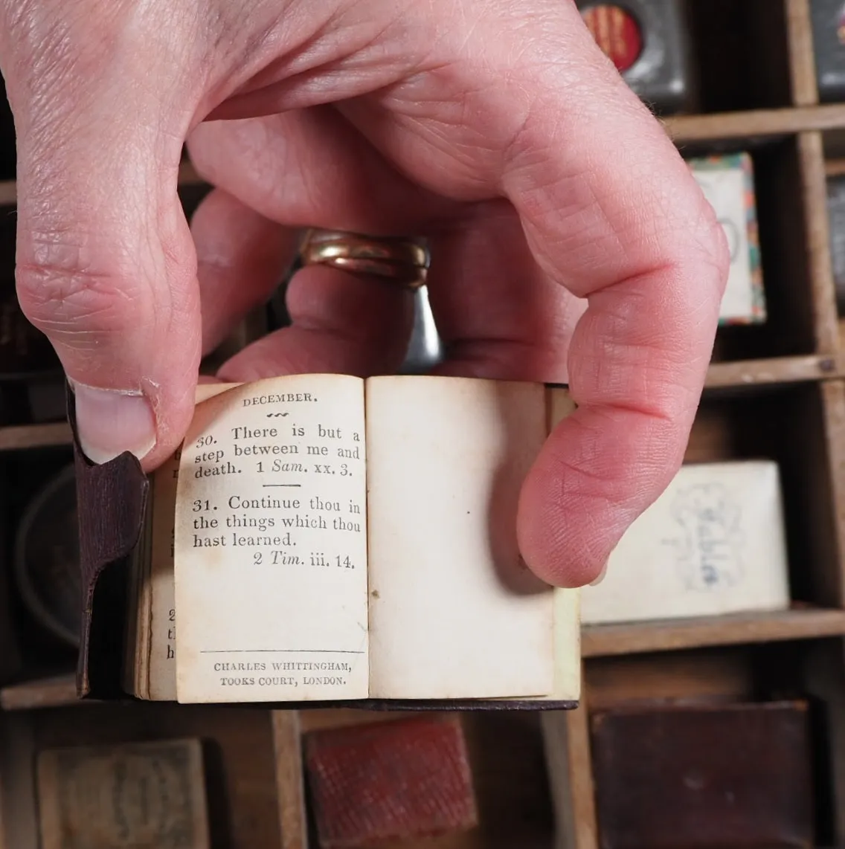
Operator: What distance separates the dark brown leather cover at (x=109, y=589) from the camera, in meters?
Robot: About 0.154 meters.
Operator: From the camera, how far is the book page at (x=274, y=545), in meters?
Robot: About 0.151 meters.
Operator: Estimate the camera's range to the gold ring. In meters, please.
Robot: About 0.199 meters.
